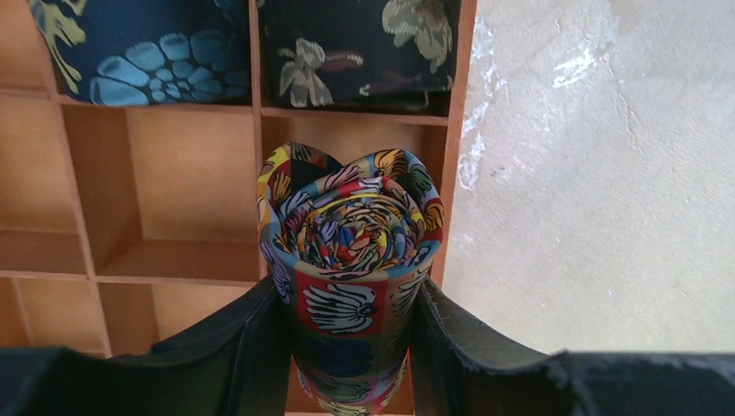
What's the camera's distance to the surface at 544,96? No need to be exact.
Around 21cm.
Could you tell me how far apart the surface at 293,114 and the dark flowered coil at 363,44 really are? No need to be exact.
Around 6cm.
